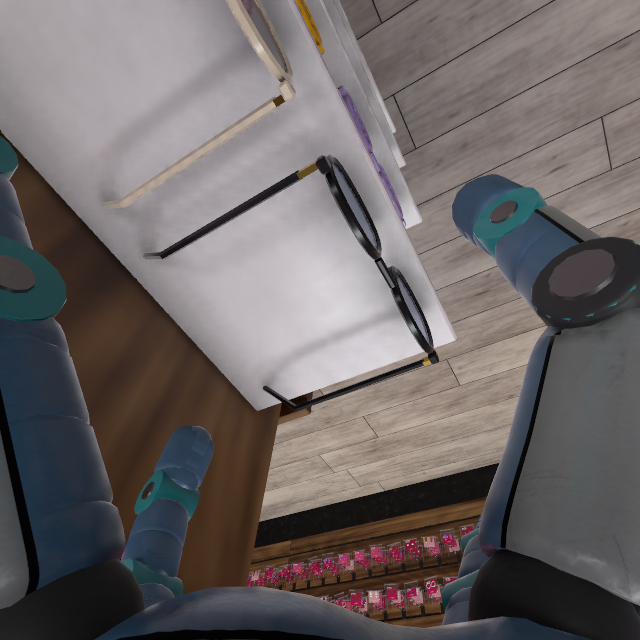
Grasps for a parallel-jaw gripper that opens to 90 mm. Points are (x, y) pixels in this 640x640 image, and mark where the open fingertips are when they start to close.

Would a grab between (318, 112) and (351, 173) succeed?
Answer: No

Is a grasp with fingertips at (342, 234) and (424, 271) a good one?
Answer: No

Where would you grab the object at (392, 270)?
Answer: [[362, 264], [406, 244]]

